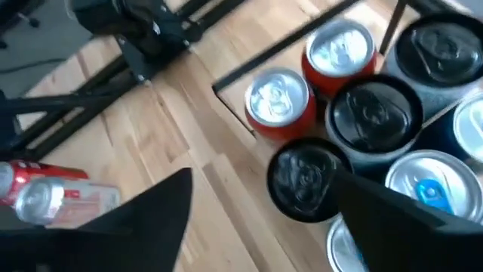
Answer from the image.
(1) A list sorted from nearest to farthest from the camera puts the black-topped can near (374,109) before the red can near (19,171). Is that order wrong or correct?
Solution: correct
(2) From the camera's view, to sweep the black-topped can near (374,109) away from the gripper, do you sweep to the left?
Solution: no
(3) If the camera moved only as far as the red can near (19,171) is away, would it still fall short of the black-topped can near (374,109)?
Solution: no
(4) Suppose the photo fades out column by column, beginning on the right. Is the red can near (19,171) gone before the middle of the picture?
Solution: no
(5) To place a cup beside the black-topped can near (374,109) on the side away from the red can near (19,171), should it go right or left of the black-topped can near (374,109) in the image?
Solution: right
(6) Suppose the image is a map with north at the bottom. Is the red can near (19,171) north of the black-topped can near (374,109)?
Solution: yes
